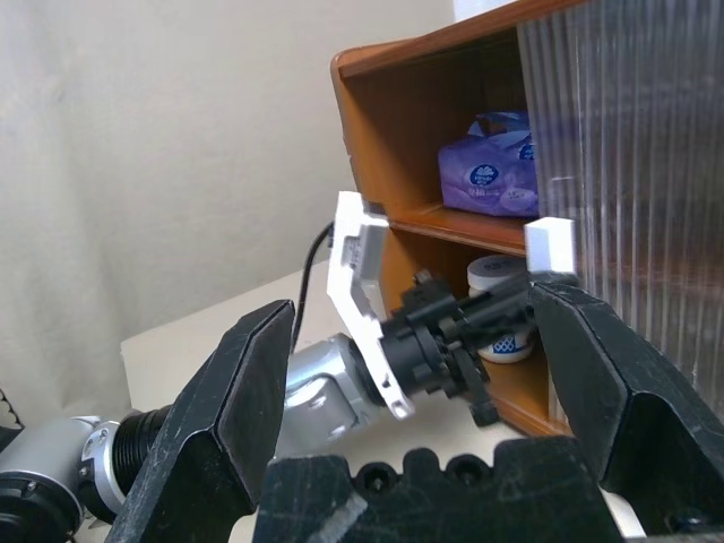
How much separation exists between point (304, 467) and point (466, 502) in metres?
0.02

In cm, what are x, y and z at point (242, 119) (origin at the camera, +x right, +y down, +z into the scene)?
(-18.5, -24.3, 70.9)

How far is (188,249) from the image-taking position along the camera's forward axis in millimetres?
717

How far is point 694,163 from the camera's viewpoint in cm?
20.0

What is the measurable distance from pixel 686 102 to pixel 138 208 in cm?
67.2

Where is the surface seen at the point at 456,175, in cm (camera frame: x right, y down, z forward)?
(8.1, -8.0, 37.1)

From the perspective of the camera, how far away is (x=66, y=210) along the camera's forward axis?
0.61 meters

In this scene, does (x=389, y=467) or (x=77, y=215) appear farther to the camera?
(x=77, y=215)

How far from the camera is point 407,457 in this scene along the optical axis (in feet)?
0.22

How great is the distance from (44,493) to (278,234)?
1.907 feet

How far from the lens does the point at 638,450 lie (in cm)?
6.9

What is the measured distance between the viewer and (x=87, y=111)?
1.972ft

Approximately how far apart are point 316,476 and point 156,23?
72.8cm

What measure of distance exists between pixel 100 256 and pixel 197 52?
33.4cm

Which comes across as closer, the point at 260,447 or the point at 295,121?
the point at 260,447

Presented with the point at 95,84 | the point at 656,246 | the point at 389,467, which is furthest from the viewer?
the point at 95,84

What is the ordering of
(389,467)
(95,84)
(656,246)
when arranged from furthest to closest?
(95,84) > (656,246) > (389,467)

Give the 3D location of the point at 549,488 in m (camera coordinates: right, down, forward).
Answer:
(0.025, 0.029, 0.059)

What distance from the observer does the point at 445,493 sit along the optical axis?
0.06m

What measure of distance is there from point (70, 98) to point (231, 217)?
0.27m

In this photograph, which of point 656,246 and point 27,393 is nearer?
point 656,246

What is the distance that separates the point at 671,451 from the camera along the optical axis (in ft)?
0.21

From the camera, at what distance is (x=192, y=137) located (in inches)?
26.74
